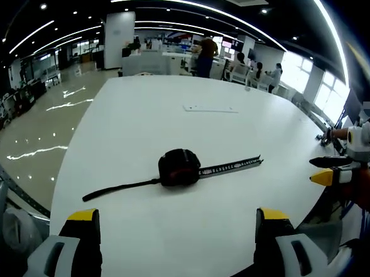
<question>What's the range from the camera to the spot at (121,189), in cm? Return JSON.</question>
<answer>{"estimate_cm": 25.9}</answer>
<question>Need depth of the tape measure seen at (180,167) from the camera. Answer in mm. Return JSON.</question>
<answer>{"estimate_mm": 247}</answer>
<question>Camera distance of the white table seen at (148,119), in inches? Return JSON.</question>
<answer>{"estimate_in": 18.6}</answer>
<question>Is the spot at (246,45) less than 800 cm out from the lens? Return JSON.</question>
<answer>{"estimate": true}</answer>
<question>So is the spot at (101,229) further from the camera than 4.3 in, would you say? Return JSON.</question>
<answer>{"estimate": true}</answer>
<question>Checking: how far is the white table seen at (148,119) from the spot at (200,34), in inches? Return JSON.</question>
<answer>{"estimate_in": 237.5}</answer>
